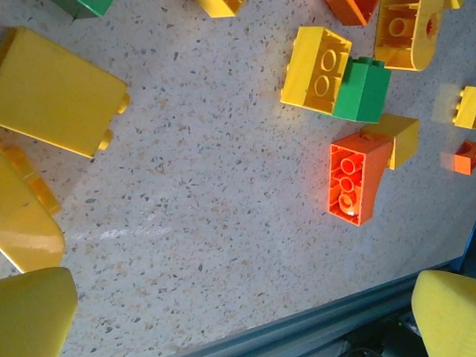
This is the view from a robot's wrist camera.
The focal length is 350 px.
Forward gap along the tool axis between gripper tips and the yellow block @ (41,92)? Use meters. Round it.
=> 0.04 meters
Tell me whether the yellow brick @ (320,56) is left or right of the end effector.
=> right
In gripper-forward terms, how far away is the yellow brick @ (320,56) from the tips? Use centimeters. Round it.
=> 14 centimeters
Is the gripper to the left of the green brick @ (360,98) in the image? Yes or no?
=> yes
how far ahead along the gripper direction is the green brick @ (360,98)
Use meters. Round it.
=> 0.15 meters
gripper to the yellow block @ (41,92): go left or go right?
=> left
